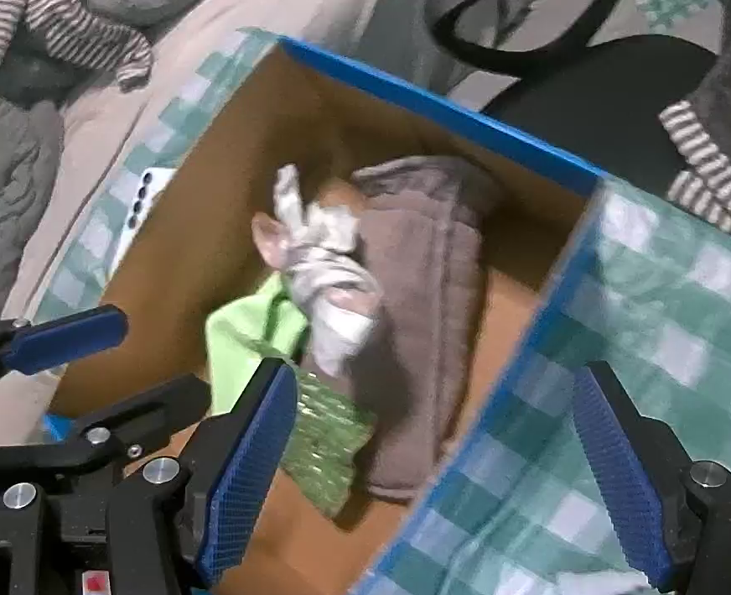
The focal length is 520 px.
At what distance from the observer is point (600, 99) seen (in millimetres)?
550

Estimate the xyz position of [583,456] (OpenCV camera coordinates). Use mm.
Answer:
(129, 99, 285)

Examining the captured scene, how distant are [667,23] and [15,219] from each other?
161.1 cm

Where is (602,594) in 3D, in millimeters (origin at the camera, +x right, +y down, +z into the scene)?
(132, 182, 248)

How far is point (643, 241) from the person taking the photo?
0.973 ft

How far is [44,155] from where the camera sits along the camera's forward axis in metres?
0.945

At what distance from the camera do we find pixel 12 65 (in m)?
0.854

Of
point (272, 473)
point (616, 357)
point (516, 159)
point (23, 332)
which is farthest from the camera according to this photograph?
point (616, 357)

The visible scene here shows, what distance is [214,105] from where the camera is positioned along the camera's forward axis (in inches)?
18.20

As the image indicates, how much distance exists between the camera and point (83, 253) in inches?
18.70

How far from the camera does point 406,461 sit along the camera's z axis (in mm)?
299

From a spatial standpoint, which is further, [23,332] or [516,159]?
[516,159]

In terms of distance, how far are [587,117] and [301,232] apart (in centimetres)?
42.0

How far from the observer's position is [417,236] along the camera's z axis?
296 mm

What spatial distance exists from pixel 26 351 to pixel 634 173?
58.1cm

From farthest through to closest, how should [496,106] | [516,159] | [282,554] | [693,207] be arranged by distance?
[496,106] > [693,207] > [282,554] > [516,159]

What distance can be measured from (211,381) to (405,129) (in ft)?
0.746

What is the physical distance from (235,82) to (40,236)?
74.2 cm

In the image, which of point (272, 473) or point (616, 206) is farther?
point (616, 206)

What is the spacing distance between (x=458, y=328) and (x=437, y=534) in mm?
135

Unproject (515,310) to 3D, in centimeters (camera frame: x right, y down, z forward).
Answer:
(9.4, 0.9, 31.6)

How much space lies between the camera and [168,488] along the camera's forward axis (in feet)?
0.265

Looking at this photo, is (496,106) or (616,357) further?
(496,106)
